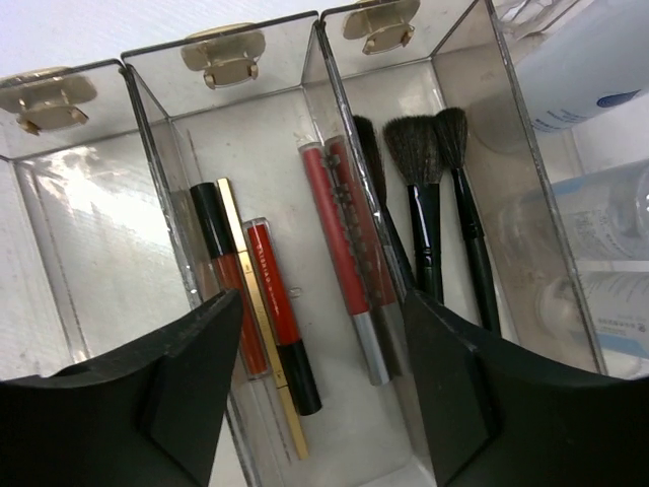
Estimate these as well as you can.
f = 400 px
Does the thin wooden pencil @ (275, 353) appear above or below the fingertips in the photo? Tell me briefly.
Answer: In the photo, the thin wooden pencil @ (275, 353) is below the fingertips.
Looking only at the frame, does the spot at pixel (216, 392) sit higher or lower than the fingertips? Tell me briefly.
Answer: In the frame, the spot at pixel (216, 392) appears lower than the fingertips.
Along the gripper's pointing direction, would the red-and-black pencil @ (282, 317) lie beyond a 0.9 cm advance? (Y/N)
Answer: Y
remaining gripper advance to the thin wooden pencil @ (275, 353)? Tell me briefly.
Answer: 1.0 cm ahead.
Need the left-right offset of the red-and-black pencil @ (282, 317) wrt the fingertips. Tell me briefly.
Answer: About 2.0 cm to the left, I think.
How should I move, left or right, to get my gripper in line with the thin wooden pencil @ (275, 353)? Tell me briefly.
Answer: The thin wooden pencil @ (275, 353)? left.
